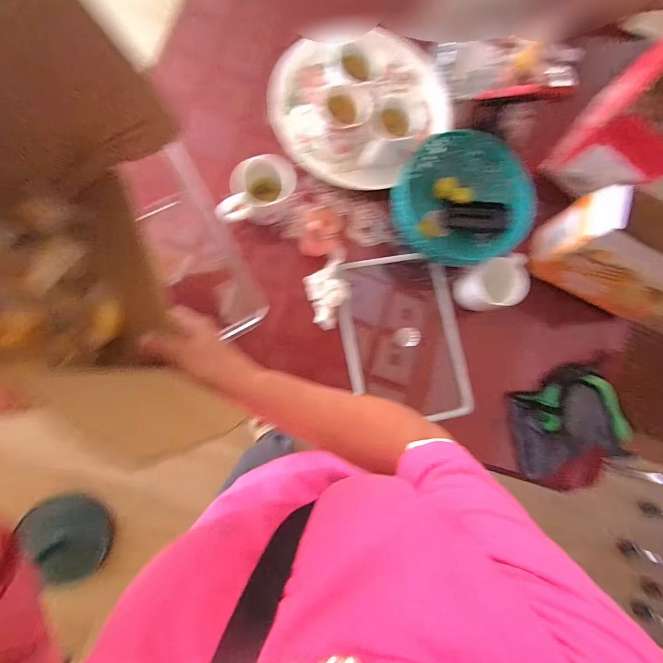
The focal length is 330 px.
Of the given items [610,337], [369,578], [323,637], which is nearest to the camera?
[323,637]

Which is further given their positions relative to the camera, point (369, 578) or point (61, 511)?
point (61, 511)

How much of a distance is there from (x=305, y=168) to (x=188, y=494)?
121.3cm

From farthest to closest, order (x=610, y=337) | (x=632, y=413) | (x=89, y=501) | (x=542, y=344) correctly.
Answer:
(x=89, y=501) > (x=632, y=413) > (x=542, y=344) > (x=610, y=337)

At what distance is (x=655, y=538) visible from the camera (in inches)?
52.73

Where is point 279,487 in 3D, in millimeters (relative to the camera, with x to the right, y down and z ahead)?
(-59, 174, 371)

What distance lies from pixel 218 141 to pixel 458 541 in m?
2.90

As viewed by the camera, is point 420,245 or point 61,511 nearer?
point 420,245

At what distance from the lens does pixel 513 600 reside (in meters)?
0.18

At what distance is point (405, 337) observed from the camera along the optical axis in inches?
21.48

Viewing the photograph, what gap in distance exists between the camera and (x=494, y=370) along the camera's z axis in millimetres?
733

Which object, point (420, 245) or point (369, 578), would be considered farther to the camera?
point (420, 245)

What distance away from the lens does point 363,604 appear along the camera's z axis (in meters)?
0.19

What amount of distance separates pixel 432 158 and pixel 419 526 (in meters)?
0.57

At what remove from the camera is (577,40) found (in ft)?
2.96

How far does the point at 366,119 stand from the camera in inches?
20.96

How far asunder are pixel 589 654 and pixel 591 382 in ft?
1.79

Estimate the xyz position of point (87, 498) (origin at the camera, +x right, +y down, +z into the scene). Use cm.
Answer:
(-83.3, 56.9, 113.3)

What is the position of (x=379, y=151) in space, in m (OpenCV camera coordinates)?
(0.081, -0.301, 0.556)

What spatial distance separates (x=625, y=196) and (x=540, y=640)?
1.862 ft

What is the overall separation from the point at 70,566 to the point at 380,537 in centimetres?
134.7

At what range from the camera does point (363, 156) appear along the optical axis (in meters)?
0.56

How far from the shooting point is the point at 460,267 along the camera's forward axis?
584mm
